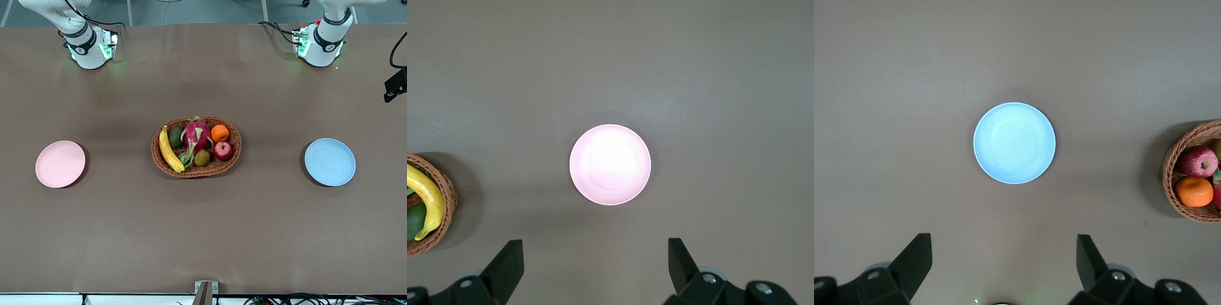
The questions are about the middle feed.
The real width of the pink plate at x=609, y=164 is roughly 19.9 cm.
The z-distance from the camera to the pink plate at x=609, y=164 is 61.3 cm.
